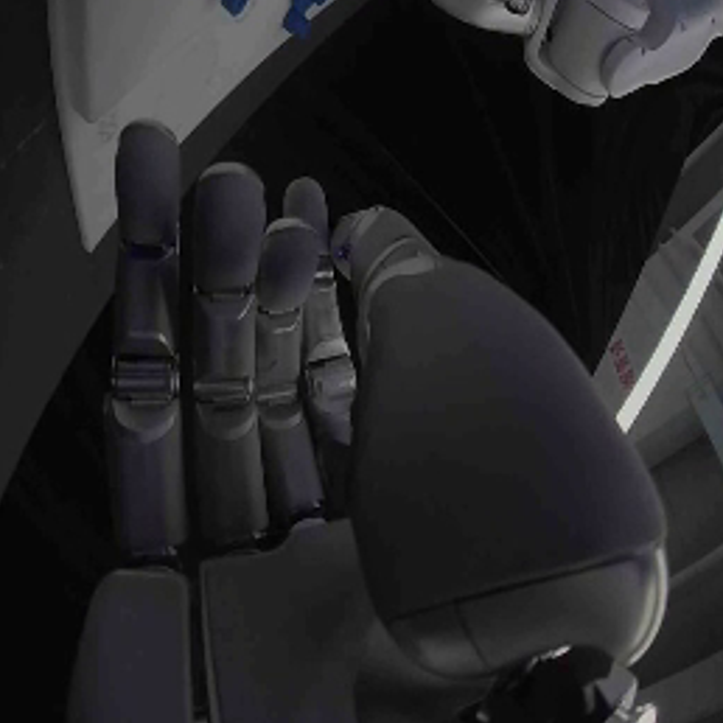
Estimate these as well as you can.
Is the camera closer to point (718, 340) than to point (91, 49)? Yes or no? No
Distance between point (79, 51) and point (130, 77) please 30 millimetres
How far from the camera would you say point (640, 107) is? 830 millimetres
I wonder if point (130, 77) is further away from the camera than point (79, 51). Yes or no? Yes
Say the depth of point (259, 85). 346 millimetres
